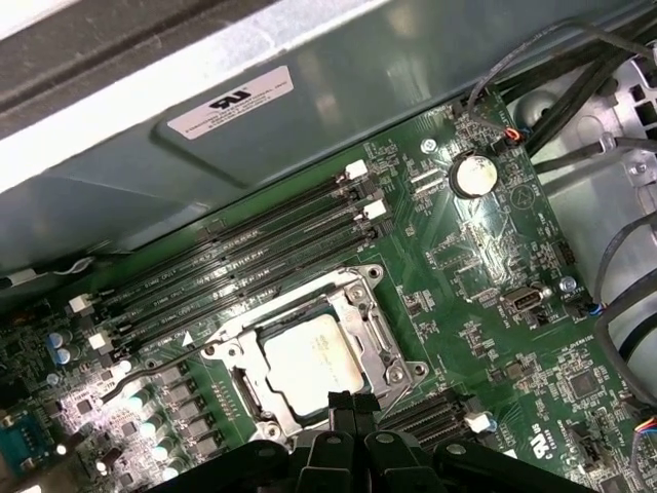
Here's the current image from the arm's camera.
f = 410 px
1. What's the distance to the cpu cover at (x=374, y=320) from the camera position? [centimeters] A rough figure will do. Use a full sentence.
The distance between the lens and the cpu cover at (x=374, y=320) is 20 cm.
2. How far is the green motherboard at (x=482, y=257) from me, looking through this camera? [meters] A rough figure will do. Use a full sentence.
The camera sees the green motherboard at (x=482, y=257) at a depth of 0.21 m.
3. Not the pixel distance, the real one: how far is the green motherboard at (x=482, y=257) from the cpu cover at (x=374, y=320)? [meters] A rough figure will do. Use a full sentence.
The distance separating the green motherboard at (x=482, y=257) and the cpu cover at (x=374, y=320) is roughly 0.06 m.
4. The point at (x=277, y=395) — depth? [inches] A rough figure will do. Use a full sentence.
The point at (x=277, y=395) lies at roughly 8 in from the camera.
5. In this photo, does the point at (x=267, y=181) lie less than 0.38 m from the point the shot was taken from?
Yes
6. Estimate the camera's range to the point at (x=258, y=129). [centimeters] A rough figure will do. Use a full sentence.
Looking through the camera, the point at (x=258, y=129) is about 12 cm away.
